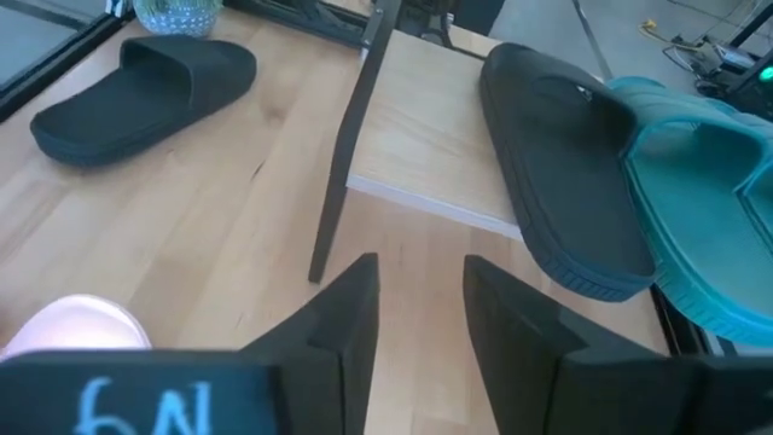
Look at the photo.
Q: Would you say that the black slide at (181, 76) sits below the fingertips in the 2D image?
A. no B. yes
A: A
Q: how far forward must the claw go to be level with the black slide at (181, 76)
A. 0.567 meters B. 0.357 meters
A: B
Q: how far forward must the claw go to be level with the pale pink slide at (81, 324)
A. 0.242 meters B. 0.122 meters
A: B
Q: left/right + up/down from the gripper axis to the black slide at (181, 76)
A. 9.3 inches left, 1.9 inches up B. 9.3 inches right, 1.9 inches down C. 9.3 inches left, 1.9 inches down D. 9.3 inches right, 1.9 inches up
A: A
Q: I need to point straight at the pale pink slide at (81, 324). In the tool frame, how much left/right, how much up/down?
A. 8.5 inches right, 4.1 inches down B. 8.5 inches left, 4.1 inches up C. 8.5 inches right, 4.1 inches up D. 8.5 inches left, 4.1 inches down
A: D
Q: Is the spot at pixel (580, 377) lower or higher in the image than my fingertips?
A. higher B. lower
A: B
